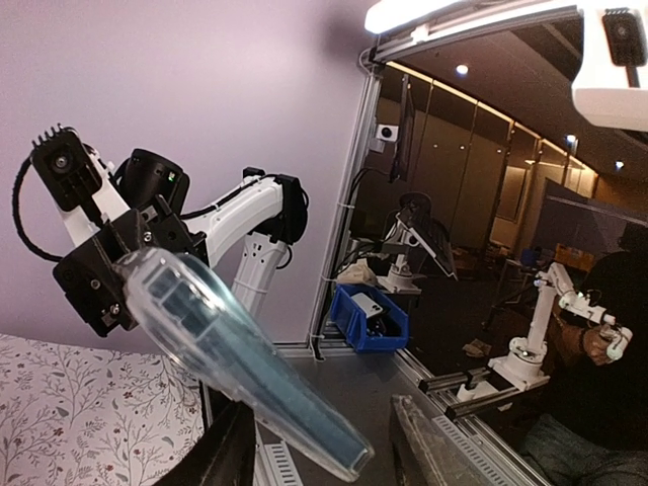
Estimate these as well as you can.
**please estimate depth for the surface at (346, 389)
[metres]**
approximately 0.720 m

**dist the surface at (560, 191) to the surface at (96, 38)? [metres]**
approximately 3.751 m

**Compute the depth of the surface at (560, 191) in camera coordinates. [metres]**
approximately 2.910 m

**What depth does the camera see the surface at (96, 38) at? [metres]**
approximately 0.512 m

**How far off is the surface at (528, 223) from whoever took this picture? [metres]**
approximately 4.340 m

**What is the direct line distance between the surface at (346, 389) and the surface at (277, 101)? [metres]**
approximately 0.643 m

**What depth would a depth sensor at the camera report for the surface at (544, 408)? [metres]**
approximately 0.786 m

